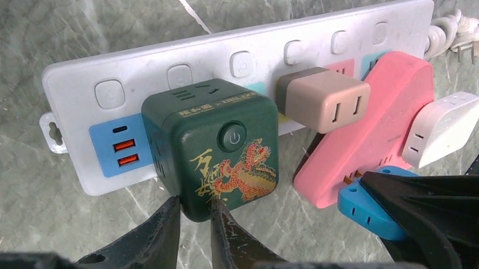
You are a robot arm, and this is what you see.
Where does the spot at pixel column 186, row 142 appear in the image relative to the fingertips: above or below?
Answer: Above
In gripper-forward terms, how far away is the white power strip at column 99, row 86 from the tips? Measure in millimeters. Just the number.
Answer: 56
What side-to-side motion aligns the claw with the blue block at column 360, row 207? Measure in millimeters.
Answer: 114 to the right
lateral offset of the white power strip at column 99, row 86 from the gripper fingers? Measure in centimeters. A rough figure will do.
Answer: 5 to the left
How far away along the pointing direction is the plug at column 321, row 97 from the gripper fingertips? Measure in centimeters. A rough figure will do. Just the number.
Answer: 6
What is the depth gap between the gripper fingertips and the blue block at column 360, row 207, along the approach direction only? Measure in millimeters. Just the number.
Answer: 31
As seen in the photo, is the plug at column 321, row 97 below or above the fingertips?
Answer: Above
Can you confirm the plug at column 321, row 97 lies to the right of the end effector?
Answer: Yes
